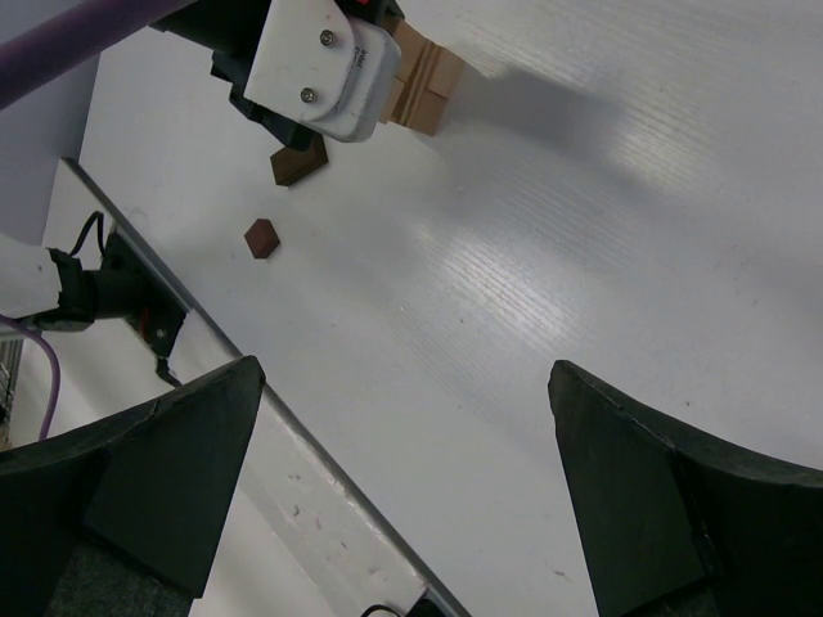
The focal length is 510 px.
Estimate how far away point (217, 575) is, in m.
0.618
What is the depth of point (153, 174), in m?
0.629
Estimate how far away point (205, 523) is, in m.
0.114
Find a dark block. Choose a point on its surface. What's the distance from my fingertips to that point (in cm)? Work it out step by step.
Where the fingertips would meet: pixel (403, 368), depth ≈ 14.9 cm
Dark block: pixel (261, 238), depth ≈ 49.9 cm
Ahead = object depth - fingertip depth = 49.9 - 14.9 = 35.0 cm
Right of the fingertips ≈ -15.3 cm
Down from the fingertips ≈ -8.5 cm
Distance = √(ahead² + right² + down²) = √(35.0² + (-15.3)² + (-8.5)²) = 39.1 cm
